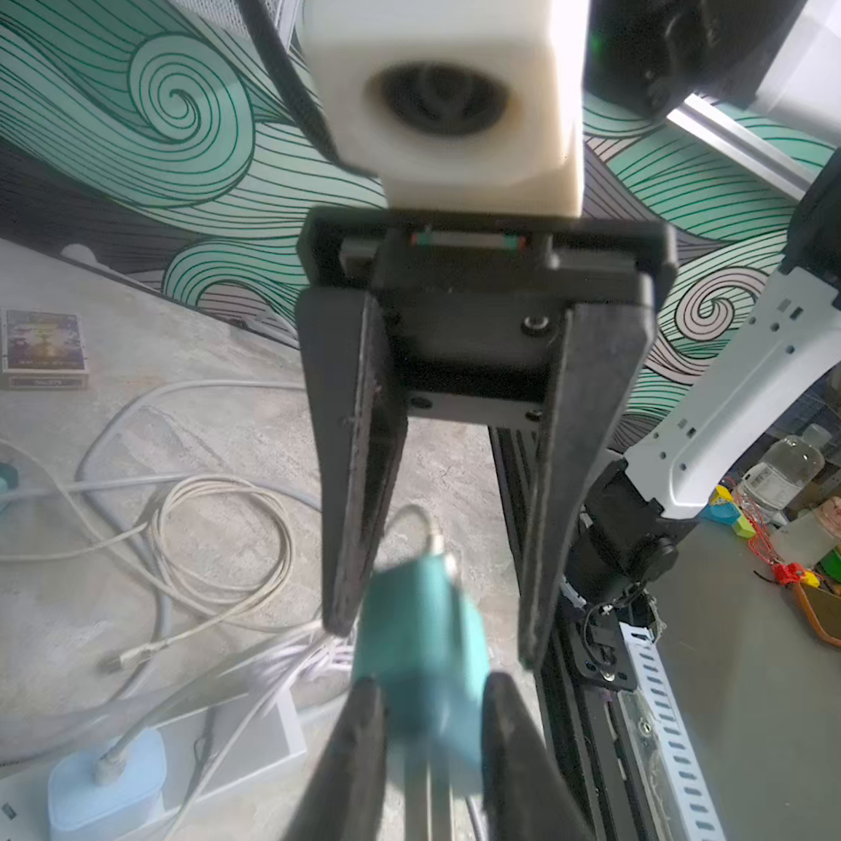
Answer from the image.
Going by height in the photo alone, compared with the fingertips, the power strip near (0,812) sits lower.
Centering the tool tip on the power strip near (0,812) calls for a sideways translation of 8 inches to the left.
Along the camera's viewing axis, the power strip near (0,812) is 9 inches out.
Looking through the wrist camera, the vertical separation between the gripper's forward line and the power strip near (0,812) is 6 inches down.
